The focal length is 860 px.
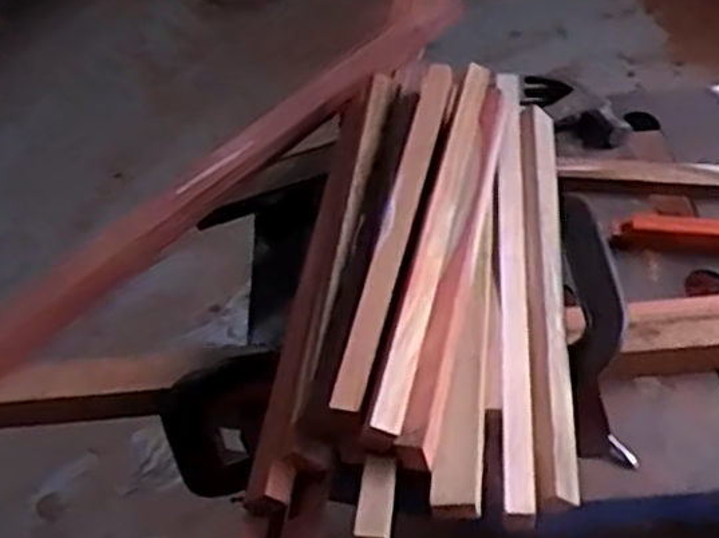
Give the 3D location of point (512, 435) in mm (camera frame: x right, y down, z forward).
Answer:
(108, 118, 613)

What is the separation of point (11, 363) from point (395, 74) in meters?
0.457

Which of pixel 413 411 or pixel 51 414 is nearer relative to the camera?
pixel 413 411

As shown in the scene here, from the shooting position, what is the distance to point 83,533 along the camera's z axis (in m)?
1.581

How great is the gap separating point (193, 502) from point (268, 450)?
3.468 ft

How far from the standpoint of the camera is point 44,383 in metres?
0.723

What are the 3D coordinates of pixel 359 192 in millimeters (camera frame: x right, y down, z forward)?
(0, -64, 715)

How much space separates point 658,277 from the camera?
2.662 feet

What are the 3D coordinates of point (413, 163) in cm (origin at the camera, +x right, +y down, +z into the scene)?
(4.4, -8.7, 70.7)

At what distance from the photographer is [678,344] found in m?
0.731

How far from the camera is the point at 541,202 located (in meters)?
0.764

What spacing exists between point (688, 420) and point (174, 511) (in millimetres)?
1126

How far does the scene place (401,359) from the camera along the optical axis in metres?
0.582

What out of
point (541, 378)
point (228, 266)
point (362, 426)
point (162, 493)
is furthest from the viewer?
point (228, 266)

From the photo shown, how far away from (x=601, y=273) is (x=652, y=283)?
124 mm

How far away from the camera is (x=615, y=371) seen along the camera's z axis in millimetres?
712

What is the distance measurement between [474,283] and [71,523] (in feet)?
3.865

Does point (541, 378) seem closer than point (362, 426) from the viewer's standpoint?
No

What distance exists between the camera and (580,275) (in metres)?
0.739

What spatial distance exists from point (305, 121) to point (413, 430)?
1.222 feet

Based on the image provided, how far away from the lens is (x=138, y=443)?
157.1 cm

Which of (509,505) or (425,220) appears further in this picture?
(425,220)

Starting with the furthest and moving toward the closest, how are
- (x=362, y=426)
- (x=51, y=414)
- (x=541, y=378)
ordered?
(x=51, y=414) → (x=541, y=378) → (x=362, y=426)
